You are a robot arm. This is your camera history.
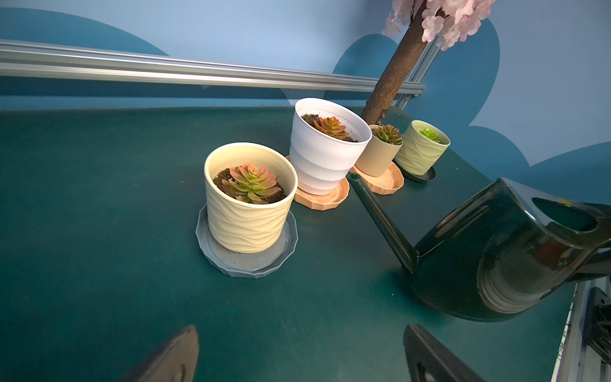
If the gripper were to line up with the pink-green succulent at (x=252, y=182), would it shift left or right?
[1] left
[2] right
[1]
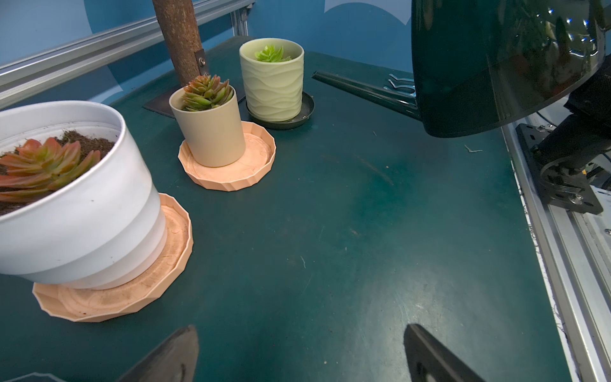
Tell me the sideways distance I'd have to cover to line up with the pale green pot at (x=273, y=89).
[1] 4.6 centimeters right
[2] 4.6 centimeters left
[2]
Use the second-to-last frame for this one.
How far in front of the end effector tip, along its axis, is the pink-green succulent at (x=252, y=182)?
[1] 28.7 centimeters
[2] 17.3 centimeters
[2]
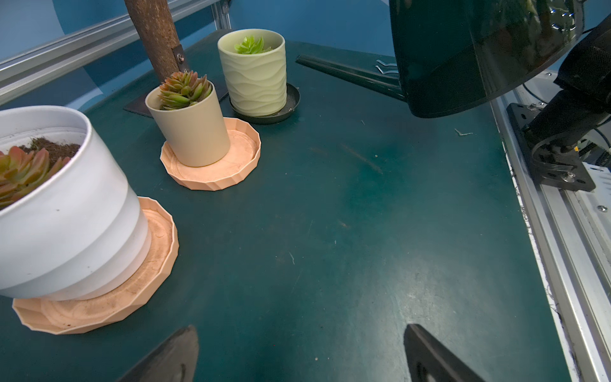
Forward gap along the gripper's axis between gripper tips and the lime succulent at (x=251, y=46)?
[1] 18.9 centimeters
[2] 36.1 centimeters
[2]
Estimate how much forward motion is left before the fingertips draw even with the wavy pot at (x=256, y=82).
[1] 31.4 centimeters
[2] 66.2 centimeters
[1]
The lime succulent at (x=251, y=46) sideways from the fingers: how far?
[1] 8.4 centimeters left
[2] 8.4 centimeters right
[1]
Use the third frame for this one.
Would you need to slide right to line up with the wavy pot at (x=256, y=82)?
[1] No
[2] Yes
[1]
